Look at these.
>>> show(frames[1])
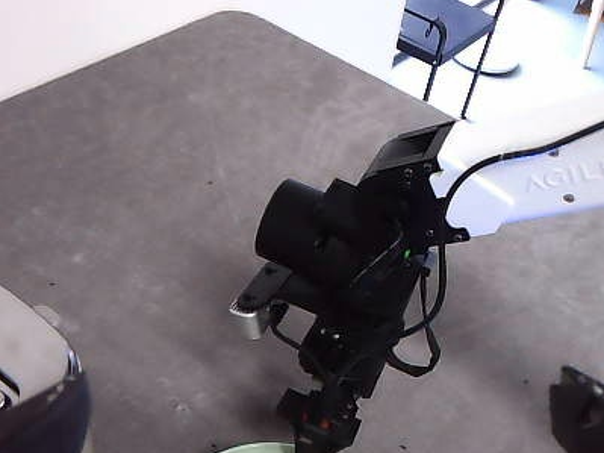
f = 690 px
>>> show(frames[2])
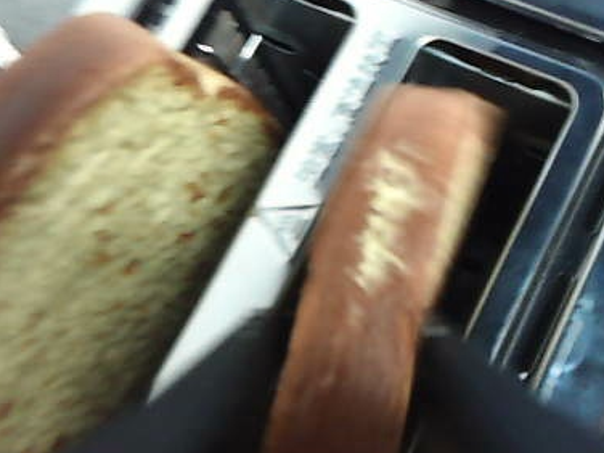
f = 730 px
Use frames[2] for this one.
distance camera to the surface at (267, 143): 179 millimetres
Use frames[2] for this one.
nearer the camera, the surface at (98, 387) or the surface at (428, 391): the surface at (428, 391)
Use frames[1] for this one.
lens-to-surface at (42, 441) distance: 103 millimetres
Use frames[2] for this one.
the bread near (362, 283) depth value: 108 millimetres
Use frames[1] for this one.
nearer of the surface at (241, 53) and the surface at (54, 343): the surface at (54, 343)
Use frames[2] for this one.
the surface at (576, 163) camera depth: 149 millimetres
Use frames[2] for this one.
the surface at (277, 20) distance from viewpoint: 187 millimetres
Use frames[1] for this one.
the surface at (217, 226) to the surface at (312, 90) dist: 342 millimetres
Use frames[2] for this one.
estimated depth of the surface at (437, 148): 117 millimetres
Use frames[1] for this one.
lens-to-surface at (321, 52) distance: 1131 millimetres
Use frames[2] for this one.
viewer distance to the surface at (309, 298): 110 millimetres
